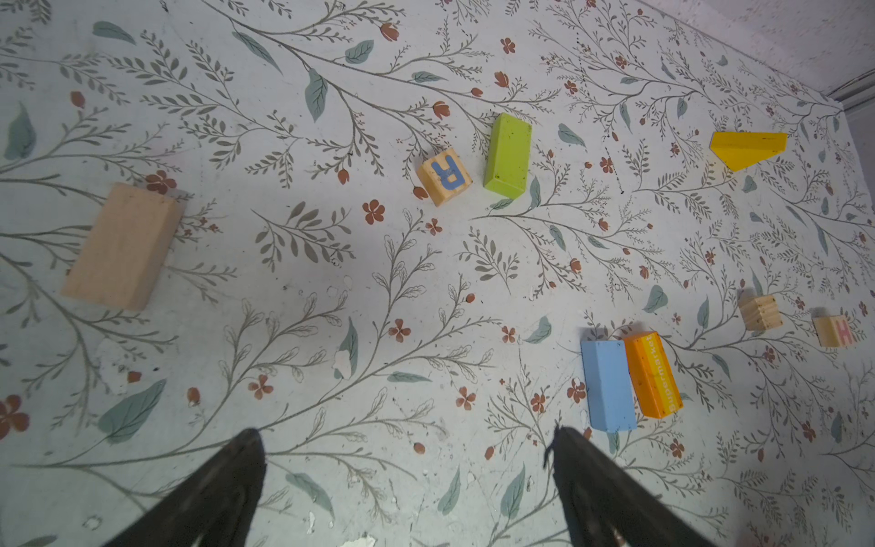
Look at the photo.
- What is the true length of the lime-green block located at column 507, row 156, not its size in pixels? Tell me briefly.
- around 65 millimeters
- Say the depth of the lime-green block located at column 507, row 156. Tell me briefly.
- Estimated at 245 millimeters.
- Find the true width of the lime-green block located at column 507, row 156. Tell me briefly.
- roughly 34 millimeters
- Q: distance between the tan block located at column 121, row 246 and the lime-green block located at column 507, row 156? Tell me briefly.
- Approximately 253 millimeters.
